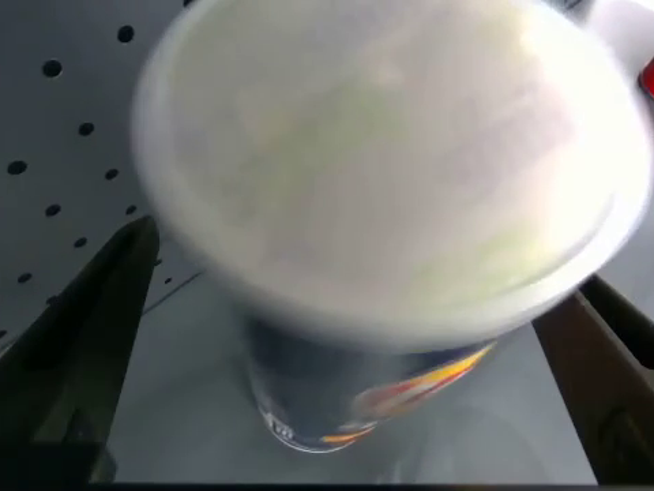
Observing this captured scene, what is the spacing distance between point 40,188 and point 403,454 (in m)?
0.203

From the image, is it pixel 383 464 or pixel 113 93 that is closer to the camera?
pixel 113 93

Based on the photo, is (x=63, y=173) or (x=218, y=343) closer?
(x=63, y=173)

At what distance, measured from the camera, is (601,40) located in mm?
392

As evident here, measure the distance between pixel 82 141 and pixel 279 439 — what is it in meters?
0.168

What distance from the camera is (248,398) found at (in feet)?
0.769

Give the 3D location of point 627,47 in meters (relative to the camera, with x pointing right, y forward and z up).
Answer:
(0.256, 0.396, 0.169)

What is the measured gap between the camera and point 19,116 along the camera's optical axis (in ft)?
0.481

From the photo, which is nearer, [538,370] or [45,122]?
[45,122]

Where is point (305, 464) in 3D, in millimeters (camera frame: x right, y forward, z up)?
(-11, 220, -111)

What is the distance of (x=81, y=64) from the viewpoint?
15.1 centimetres

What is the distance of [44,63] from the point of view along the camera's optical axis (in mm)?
142

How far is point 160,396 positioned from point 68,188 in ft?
0.393

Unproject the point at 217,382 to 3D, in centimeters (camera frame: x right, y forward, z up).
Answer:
(-6.0, 23.7, -7.5)

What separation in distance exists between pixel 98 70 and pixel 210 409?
169mm

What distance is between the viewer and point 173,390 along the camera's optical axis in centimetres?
23.4

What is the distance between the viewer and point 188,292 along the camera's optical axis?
0.262m

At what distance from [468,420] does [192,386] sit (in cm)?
14.6

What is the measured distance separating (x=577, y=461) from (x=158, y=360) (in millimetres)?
222

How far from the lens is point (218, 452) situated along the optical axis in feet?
0.722

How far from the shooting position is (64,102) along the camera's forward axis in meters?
0.155
